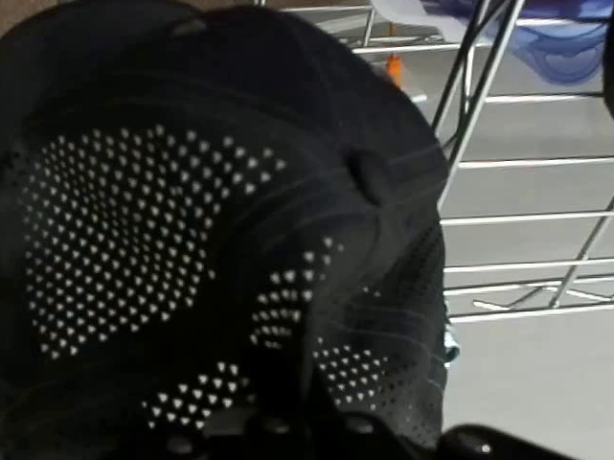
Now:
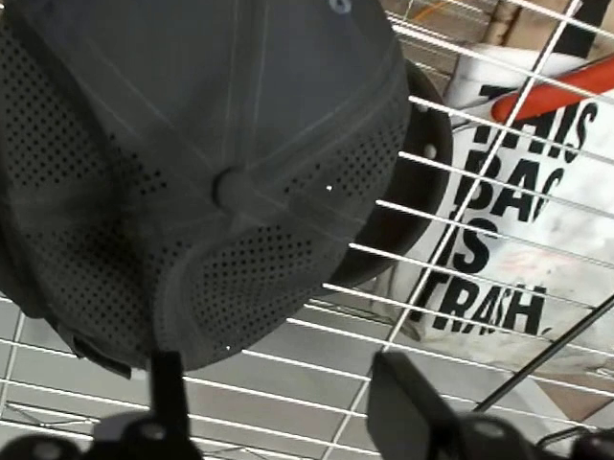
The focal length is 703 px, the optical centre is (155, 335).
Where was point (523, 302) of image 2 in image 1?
out of view
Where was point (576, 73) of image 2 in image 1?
out of view
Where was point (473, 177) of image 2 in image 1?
out of view
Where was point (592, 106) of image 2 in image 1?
out of view
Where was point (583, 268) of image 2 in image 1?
out of view
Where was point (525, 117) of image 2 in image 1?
out of view
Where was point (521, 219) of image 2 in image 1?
out of view
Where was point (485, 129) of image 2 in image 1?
out of view
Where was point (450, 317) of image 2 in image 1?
out of view
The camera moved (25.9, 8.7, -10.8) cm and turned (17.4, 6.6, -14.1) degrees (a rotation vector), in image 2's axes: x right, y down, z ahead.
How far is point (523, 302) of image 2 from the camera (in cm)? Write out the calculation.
Match in image 1: out of view, so can't triangulate
Depth ≈ 77.1 cm
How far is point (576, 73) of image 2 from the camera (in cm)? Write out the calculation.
Match in image 1: out of view, so can't triangulate
Depth ≈ 62.8 cm
